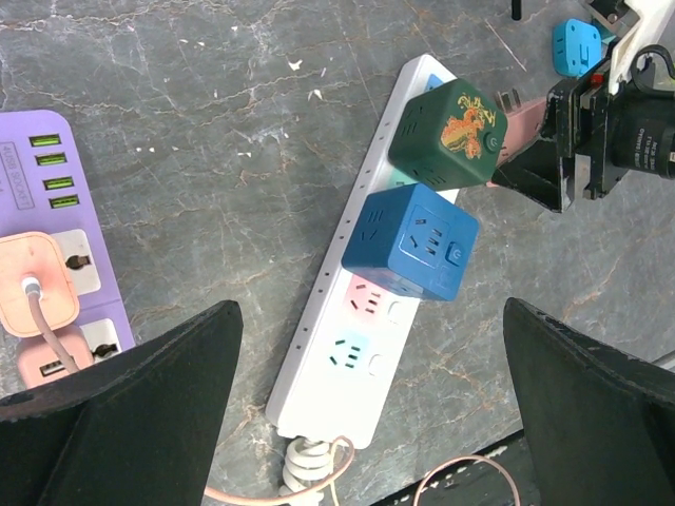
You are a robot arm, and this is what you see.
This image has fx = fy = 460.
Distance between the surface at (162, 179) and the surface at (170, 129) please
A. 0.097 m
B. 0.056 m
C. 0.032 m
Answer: C.
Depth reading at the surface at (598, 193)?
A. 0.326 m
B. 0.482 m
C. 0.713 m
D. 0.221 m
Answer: A.
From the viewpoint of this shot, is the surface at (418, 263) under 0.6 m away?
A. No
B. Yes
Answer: B.
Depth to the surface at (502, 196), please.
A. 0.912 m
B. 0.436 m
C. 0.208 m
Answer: B.
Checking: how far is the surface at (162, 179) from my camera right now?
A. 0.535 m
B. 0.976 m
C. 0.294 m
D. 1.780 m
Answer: C.
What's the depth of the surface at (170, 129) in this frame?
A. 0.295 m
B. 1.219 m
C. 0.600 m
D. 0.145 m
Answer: A.
